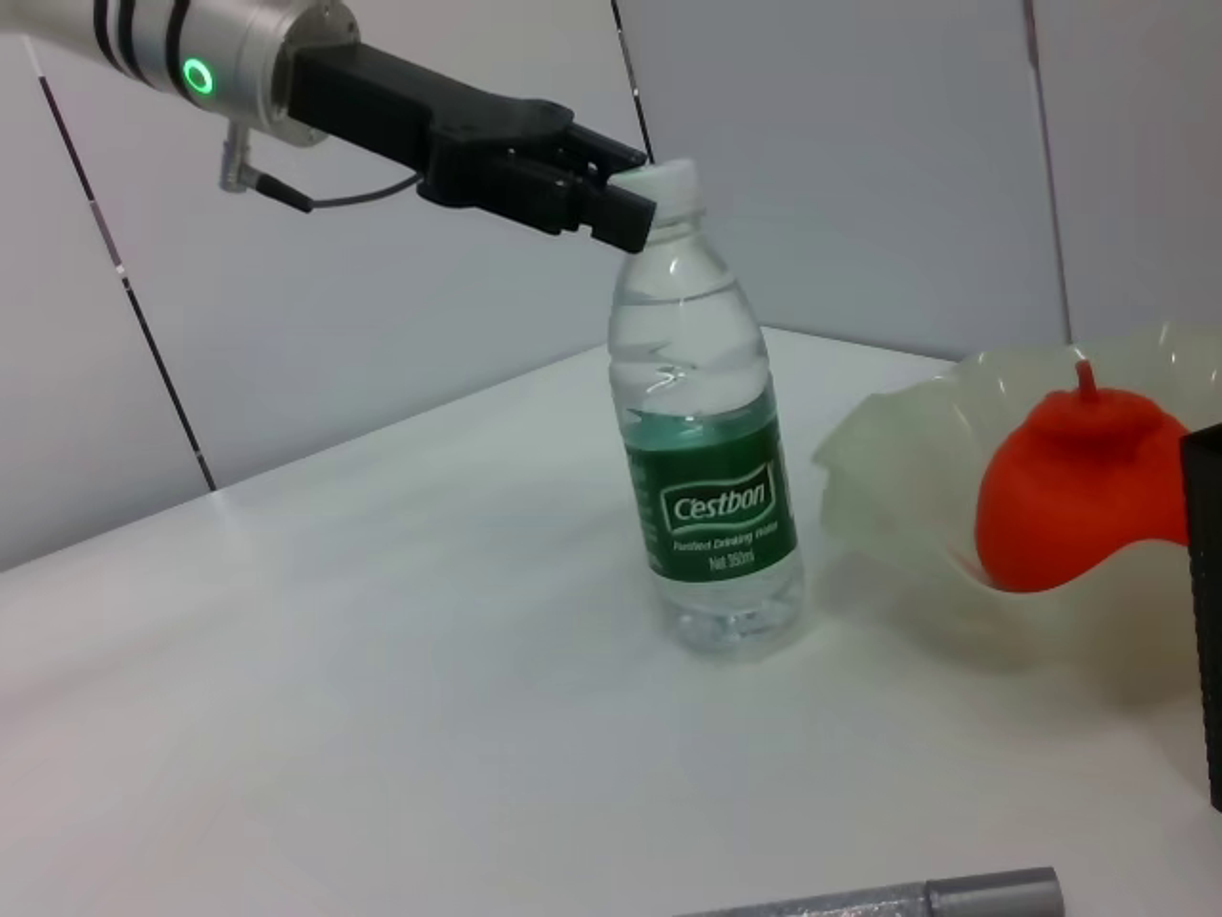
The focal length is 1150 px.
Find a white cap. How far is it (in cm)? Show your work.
Pixel: (673, 182)
Edge pixels: (650, 167), (665, 222)
Size in pixels = √((665 - 650)² + (222 - 167)²) = 57 px
Physical size ≈ 2.0 cm
Distance = focal length × physical size / size in pixels = 1150 × 2.0 / 57 = 40.4 cm
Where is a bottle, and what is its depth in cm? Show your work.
Pixel: (690, 352)
Edge pixels: (646, 169), (748, 645)
Size in pixels = √((748 - 646)² + (645 - 169)²) = 487 px
Physical size ≈ 18.6 cm
Distance = focal length × physical size / size in pixels = 1150 × 18.6 / 487 = 43.9 cm
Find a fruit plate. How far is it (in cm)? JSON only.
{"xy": [905, 463], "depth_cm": 48.7}
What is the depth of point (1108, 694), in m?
0.372
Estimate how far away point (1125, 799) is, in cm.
32.7
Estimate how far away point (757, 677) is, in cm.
43.1
